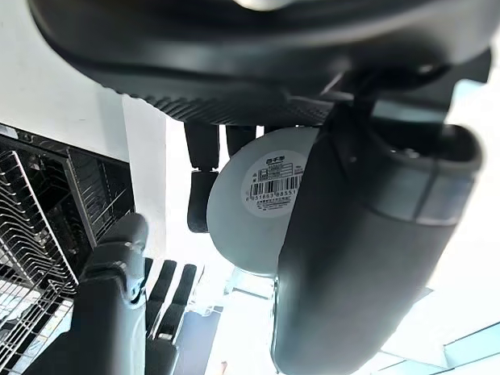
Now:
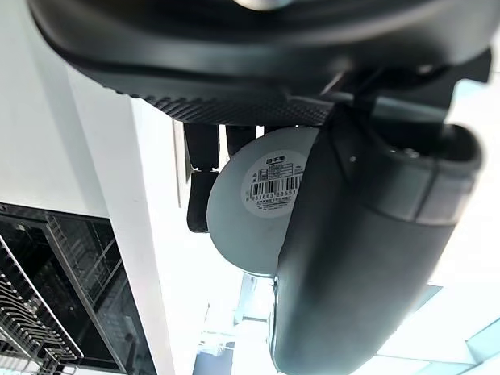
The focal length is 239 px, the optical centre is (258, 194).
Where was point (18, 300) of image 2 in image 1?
[30, 229]
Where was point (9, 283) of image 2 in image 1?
[23, 211]
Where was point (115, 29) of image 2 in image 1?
on the gripper
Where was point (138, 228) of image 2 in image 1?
[154, 172]
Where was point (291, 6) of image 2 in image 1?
on the gripper
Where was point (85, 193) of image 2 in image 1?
[108, 133]
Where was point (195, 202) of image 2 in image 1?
on the gripper
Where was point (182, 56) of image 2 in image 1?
on the gripper
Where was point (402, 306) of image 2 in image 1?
on the gripper
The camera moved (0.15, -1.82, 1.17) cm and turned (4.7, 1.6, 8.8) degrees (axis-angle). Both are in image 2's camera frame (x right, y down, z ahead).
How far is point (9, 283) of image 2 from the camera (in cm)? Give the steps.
Match in image 1: (23, 211)
Lens distortion: too large to triangulate
Depth by eye ~ 39.2 cm
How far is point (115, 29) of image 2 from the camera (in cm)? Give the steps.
Match in image 1: it moves with the camera, so can't triangulate
Depth by eye ~ 3.9 cm
